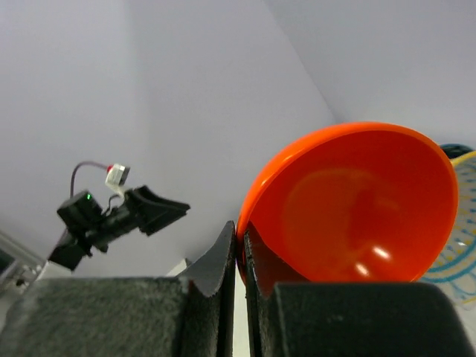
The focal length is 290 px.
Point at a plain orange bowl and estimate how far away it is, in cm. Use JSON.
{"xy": [354, 204], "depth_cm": 18.1}
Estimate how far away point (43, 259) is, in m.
0.889
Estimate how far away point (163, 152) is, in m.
0.918
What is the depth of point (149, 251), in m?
0.996
